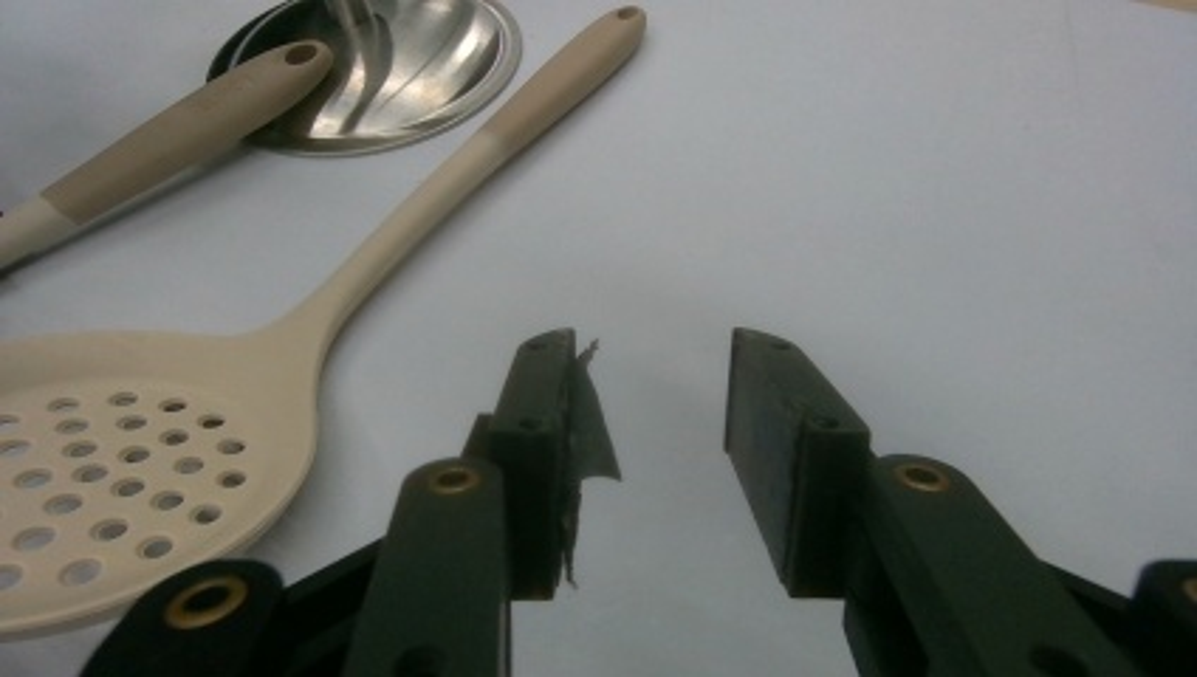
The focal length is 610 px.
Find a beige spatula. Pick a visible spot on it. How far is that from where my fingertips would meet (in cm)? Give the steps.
Where the fingertips would meet: at (645, 385), depth ~ 11.2 cm
Beige spatula: at (255, 91), depth ~ 24.5 cm
Ahead = object depth - fingertip depth = 24.5 - 11.2 = 13.3 cm
Right of the fingertips ~ -14.6 cm
Down from the fingertips ~ -10.8 cm
Straight-line distance = sqrt(ahead**2 + right**2 + down**2) = sqrt(13.3**2 + (-14.6)**2 + (-10.8)**2) = 22.5 cm
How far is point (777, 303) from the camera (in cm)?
20.8
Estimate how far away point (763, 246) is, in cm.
22.2
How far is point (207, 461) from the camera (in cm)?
15.8
